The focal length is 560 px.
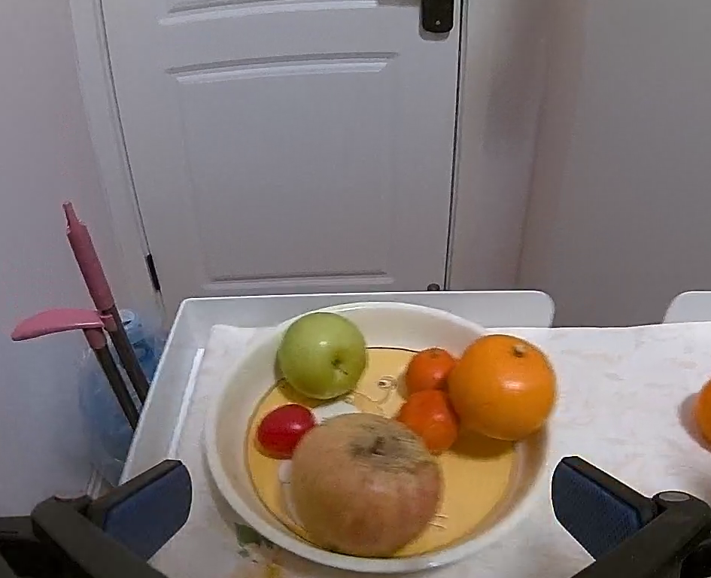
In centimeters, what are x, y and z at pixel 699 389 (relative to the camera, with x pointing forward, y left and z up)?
(35.5, -25.4, -7.0)

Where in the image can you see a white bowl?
(229,417)

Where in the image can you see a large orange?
[502, 375]

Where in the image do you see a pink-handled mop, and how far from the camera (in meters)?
(86,257), 0.470 meters

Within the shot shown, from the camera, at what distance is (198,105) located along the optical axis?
1157 mm

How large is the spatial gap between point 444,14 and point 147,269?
0.942 m

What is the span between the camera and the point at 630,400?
1.152ft

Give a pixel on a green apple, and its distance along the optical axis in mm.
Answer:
[321,353], 327 mm

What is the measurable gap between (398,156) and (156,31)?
605 mm

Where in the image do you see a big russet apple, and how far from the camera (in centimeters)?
(366,492), 22.7 centimeters

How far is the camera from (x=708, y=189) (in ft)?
1.895

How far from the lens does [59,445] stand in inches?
38.00

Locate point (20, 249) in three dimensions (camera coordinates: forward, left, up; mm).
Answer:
(877, 599, 82)

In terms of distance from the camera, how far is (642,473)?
0.985 feet

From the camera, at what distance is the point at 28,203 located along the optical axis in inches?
35.57

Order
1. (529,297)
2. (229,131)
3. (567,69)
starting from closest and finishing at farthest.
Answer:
(529,297), (567,69), (229,131)

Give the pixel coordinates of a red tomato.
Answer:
(286, 428)

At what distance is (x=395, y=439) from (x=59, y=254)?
993 mm

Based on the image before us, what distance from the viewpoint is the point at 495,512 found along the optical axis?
10.81 inches

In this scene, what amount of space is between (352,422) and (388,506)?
0.047 m

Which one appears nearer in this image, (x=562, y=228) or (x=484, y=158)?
(x=562, y=228)

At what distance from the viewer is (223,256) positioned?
54.61 inches

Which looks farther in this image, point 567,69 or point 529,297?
point 567,69
